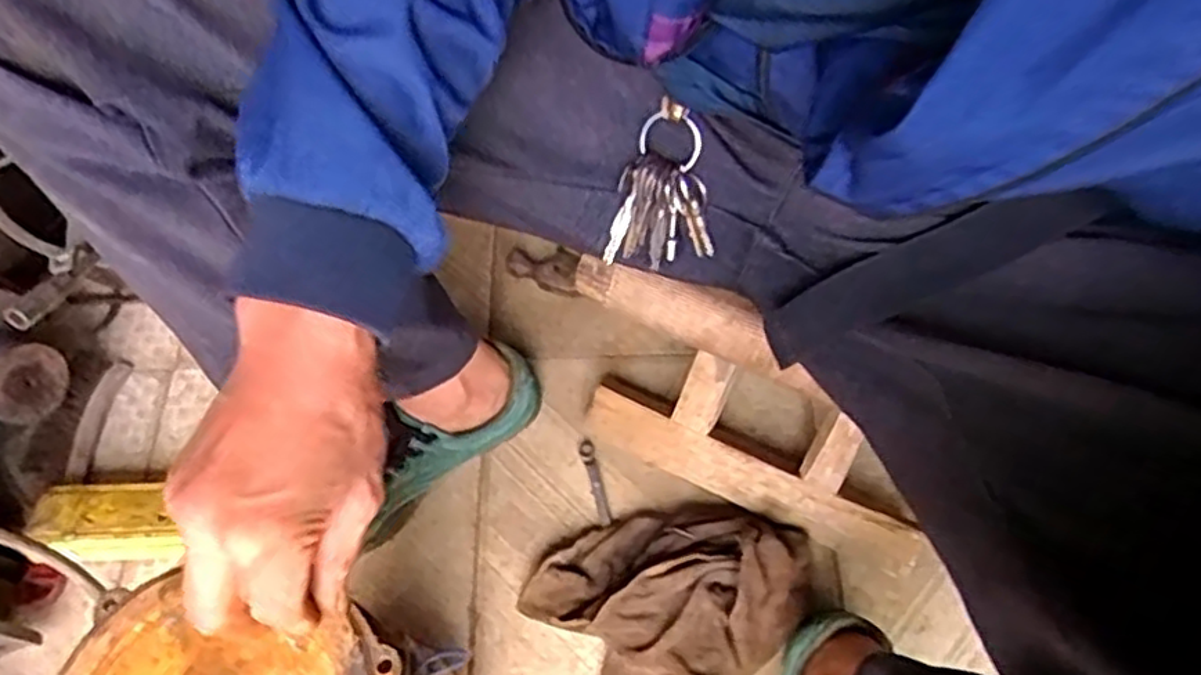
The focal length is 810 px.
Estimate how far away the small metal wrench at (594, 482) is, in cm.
68.9
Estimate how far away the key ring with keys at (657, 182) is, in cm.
44.6
